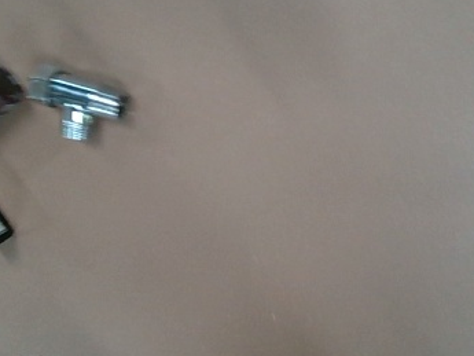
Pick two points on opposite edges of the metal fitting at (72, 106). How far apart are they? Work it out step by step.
Real size ≈ 5.4 cm
Edges: (29, 91), (110, 119)
Size in pixels = √((110 - 29)² + (119 - 91)²) = 86 px
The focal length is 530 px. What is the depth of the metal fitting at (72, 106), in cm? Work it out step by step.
Depth = focal length · real size / size in pixels = 530 · 5.4 / 86 = 33.3 cm
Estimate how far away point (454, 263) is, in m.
0.31
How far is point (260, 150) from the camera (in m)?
0.32
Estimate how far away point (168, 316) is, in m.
0.38
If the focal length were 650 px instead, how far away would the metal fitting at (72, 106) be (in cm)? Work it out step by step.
Depth = focal length · real size / size in pixels = 650 · 5.4 / 86 = 40.8 cm
